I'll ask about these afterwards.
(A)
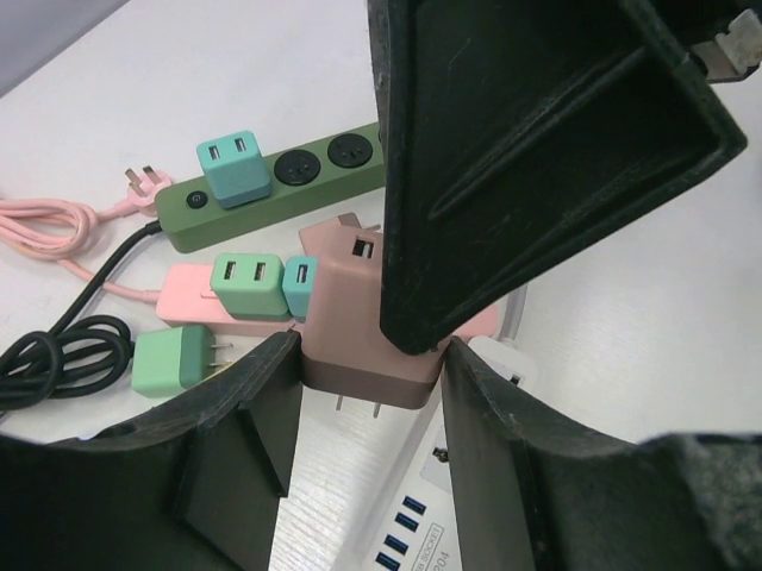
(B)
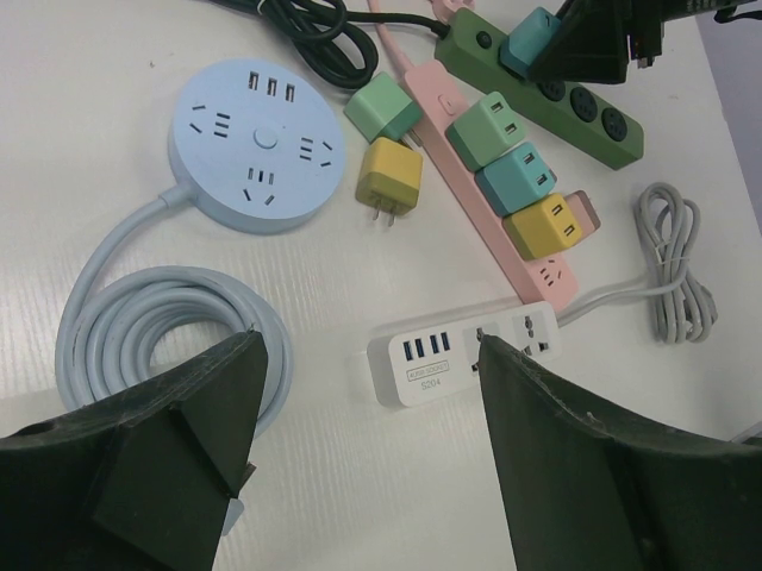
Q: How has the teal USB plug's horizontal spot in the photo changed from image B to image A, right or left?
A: Left
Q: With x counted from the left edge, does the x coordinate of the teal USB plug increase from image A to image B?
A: Yes
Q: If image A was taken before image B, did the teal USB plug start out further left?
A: Yes
